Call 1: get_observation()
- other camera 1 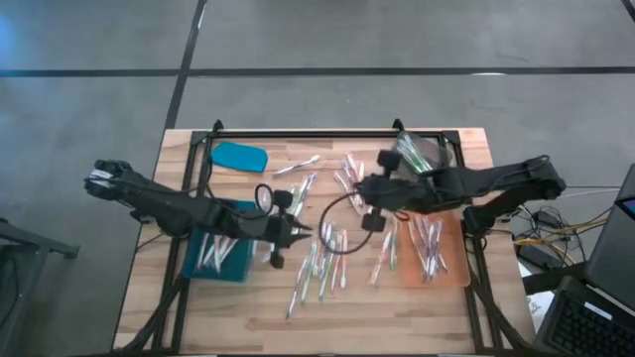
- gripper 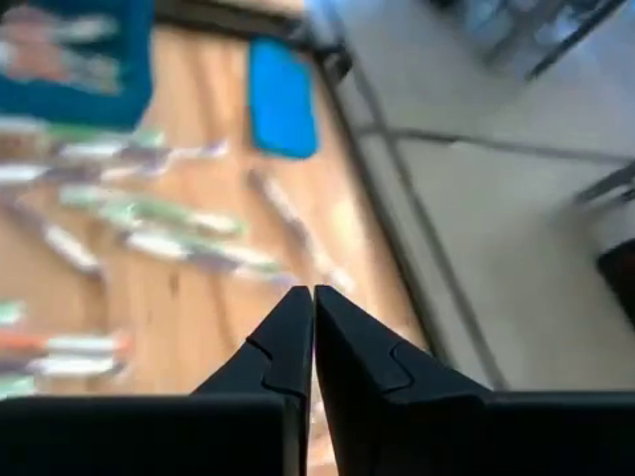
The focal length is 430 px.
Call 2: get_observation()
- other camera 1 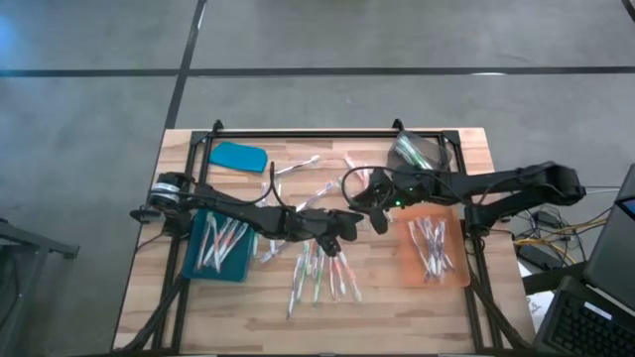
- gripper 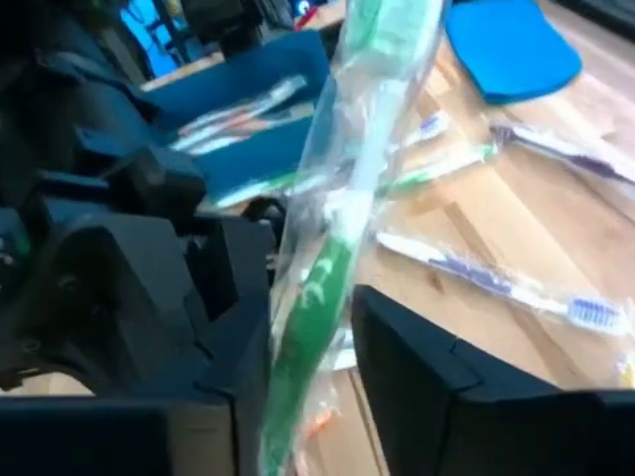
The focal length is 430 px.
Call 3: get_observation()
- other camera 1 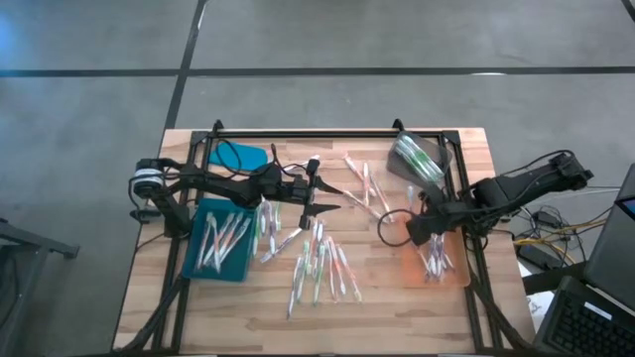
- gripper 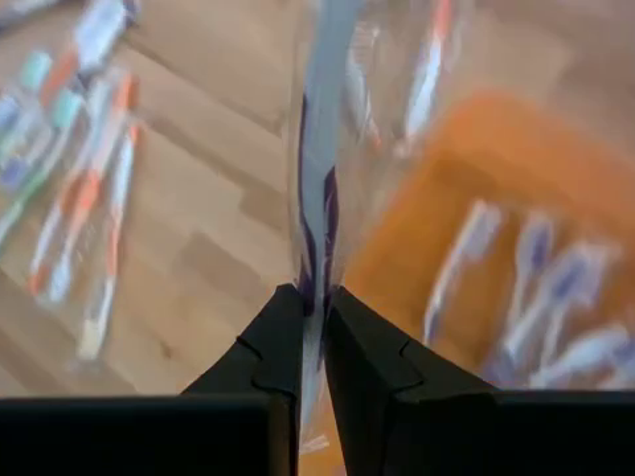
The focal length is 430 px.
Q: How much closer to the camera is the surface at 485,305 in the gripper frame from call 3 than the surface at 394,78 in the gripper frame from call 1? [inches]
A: 89.7 inches.
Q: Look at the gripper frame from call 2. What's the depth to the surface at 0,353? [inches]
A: 4.1 inches.
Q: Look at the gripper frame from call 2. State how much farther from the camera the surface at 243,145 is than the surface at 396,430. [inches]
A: 13.3 inches.
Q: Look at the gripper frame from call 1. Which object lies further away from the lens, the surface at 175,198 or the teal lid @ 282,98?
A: The teal lid @ 282,98.
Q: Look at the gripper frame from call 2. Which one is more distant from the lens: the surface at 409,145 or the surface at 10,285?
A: The surface at 409,145.
